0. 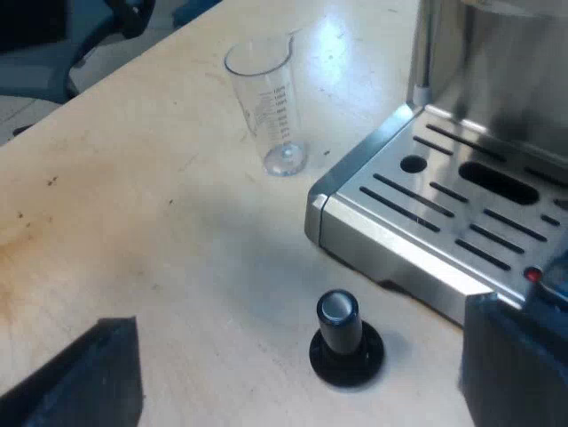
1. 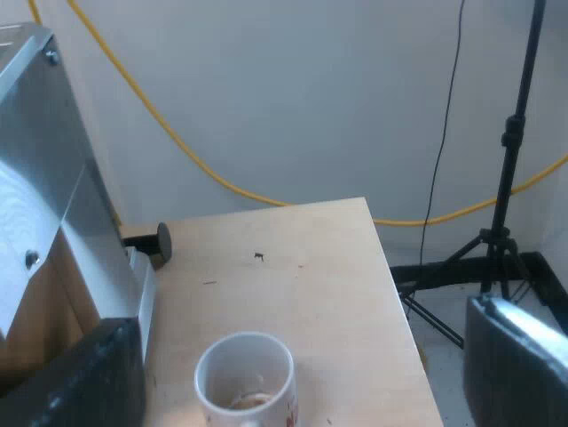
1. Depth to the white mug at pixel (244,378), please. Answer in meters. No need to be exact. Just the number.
0.49
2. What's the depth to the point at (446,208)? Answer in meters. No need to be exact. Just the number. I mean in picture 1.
1.31
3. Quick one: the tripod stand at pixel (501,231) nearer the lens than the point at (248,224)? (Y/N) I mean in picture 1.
N
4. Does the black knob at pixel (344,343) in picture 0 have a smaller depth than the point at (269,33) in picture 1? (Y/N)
Y
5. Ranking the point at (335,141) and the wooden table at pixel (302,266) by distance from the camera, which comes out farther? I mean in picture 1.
point at (335,141)
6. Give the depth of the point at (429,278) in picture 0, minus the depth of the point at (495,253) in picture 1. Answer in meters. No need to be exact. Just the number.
-0.91
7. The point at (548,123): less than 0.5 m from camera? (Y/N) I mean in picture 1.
N
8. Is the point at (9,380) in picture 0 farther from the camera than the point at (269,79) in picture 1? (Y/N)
N
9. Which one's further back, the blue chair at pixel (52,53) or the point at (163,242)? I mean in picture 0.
blue chair at pixel (52,53)
